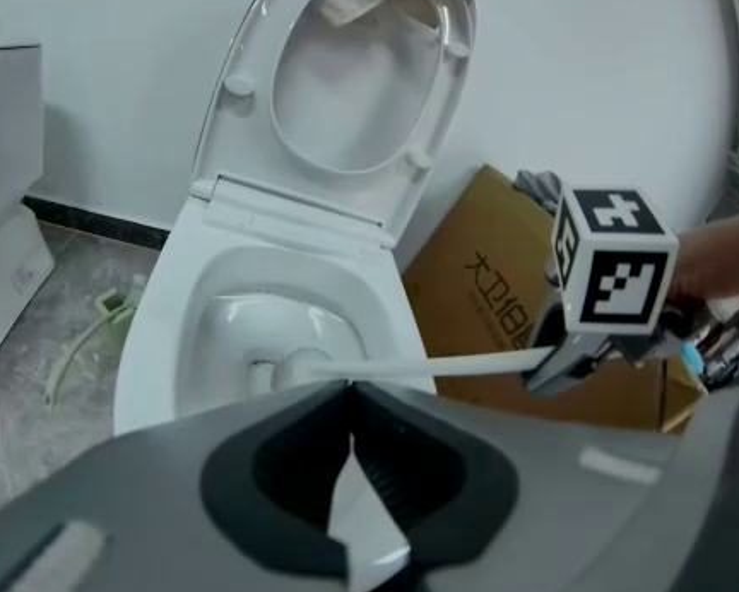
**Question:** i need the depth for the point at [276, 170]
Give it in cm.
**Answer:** approx. 34.9 cm

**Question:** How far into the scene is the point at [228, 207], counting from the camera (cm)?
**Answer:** approx. 33.4 cm

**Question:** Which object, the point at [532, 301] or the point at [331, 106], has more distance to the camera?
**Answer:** the point at [532, 301]

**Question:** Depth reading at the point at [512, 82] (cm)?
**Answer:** approx. 54.7 cm

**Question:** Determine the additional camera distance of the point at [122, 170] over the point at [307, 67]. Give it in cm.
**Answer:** approx. 17.0 cm

